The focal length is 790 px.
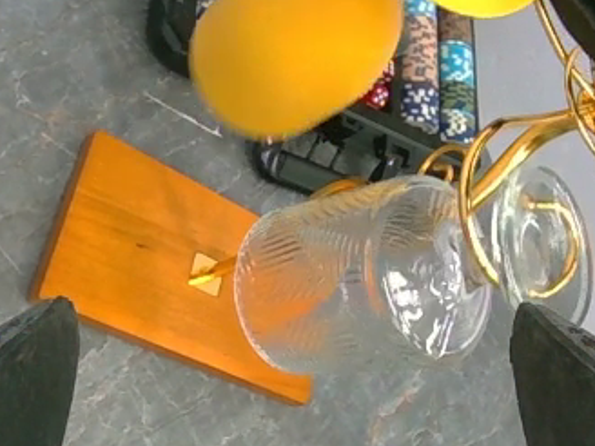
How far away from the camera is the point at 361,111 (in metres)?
0.631

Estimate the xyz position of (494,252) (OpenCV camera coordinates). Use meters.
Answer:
(0.058, 0.009, 0.231)

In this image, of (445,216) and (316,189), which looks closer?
(445,216)

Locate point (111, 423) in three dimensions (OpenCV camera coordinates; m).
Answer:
(-0.115, 0.124, 0.486)

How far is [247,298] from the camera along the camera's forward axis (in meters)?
0.302

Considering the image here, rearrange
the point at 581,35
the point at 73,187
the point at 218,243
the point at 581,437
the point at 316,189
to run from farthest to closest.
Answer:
the point at 316,189 > the point at 218,243 > the point at 73,187 > the point at 581,35 > the point at 581,437

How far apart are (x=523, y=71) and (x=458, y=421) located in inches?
14.75

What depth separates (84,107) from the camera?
531 millimetres

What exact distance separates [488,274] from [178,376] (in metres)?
0.334

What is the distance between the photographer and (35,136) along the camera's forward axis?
50.2 centimetres

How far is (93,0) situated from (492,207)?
1.355 feet

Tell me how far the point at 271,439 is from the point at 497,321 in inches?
12.15

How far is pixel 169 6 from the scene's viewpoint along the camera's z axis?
55.1cm

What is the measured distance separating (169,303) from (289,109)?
9.29 inches

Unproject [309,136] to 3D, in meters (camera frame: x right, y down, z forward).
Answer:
(0.010, -0.069, 0.633)

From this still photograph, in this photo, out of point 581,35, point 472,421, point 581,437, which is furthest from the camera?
point 472,421

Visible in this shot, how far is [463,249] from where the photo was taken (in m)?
0.246

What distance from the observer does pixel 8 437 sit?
113 millimetres

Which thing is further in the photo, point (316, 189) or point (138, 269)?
point (316, 189)

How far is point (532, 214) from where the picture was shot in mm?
239

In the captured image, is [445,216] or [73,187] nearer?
[445,216]

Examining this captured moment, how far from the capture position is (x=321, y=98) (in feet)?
1.023

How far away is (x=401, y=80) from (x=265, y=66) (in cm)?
38.7
